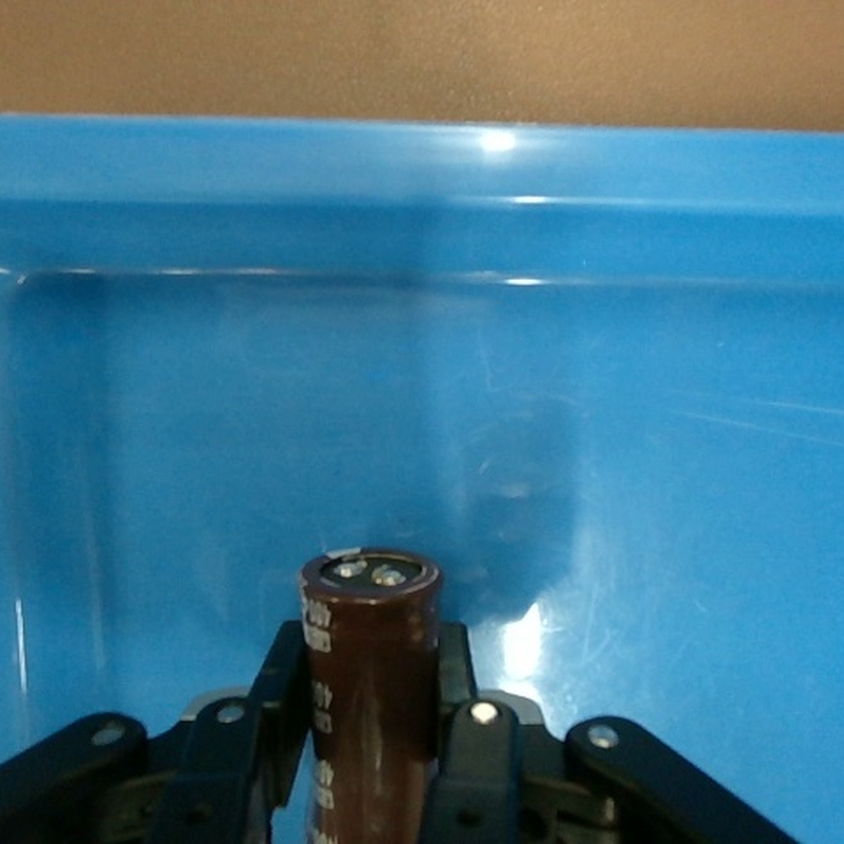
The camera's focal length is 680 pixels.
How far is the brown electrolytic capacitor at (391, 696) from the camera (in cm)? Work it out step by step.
Actual size ≈ 2.4 cm
Edge pixels: (313, 696), (435, 696)
Apparent size = 435 - 313 = 122 px
Distance from the camera = focal length * actual size / apparent size = 680 * 2.4 / 122 = 13.4 cm
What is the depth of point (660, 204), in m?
0.12
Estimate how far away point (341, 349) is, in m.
0.15
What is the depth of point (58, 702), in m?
0.16
